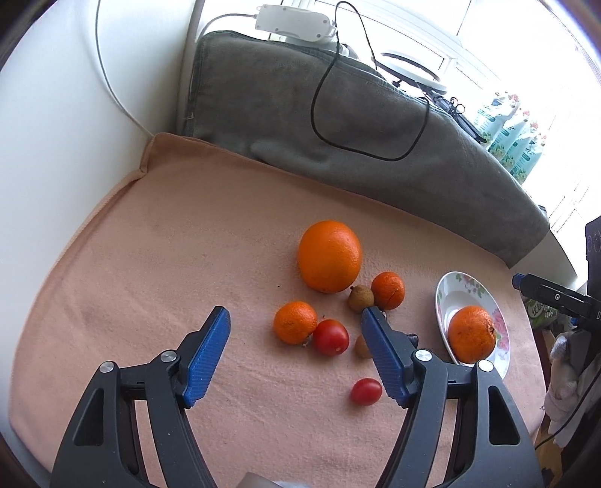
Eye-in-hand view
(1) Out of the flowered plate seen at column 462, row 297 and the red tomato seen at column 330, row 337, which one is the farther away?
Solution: the flowered plate
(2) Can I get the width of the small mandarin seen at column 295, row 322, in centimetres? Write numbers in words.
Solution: three centimetres
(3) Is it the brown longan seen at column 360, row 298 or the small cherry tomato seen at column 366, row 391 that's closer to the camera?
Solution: the small cherry tomato
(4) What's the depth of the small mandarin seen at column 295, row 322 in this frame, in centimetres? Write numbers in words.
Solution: seventeen centimetres
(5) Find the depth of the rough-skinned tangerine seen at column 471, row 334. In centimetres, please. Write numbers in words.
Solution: eighteen centimetres
